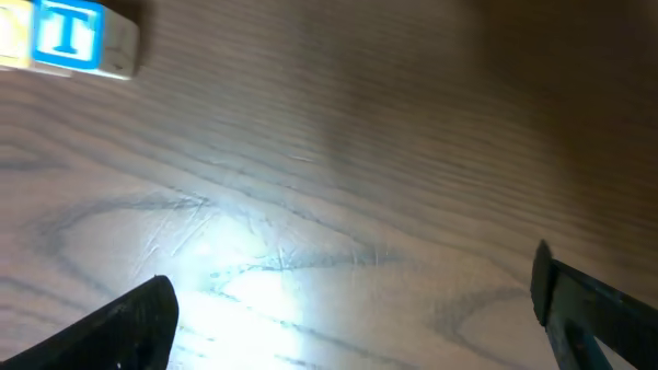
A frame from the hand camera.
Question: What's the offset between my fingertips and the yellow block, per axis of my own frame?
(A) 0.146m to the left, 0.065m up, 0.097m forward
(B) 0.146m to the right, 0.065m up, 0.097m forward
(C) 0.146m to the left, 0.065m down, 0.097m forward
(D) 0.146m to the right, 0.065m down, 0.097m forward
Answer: A

